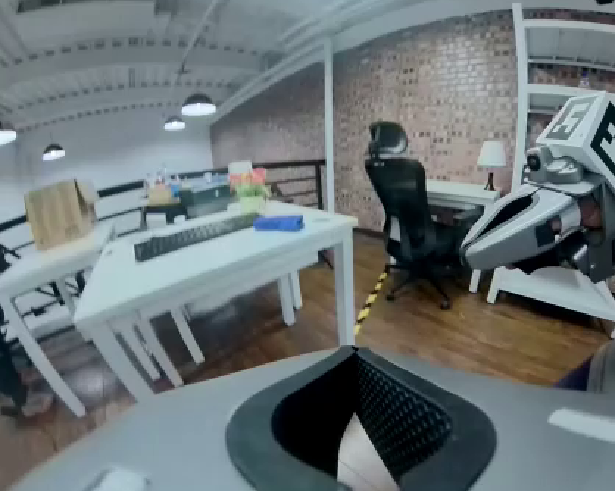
[request] From the camera, how far is the spot at pixel column 458, row 332? Tell me briefly.
[reply] 107.2 centimetres, roughly.
[request] which is deeper the spot at pixel column 227, row 90 or the spot at pixel column 392, row 203
Tell me briefly.
[reply] The spot at pixel column 227, row 90.
[request] What is the distance between the camera and the spot at pixel column 168, row 197? Tell me briefly.
[reply] Roughly 107.0 centimetres from the viewpoint.
[request] If I'm looking through this camera, how far away is the spot at pixel column 399, row 296? Tell me briefly.
[reply] Estimated at 151.2 centimetres.
[request] Tell me the distance between the camera and the spot at pixel column 339, row 228. Answer in a sentence.
[reply] It's 70.5 centimetres away.
[request] How far is the spot at pixel column 218, row 365 from where the picture was taken? Tell me briefly.
[reply] About 114.9 centimetres from the camera.
[request] what is distance between the spot at pixel column 339, row 228 and the spot at pixel column 218, row 365
Tell me briefly.
[reply] Estimated: 104.3 centimetres.
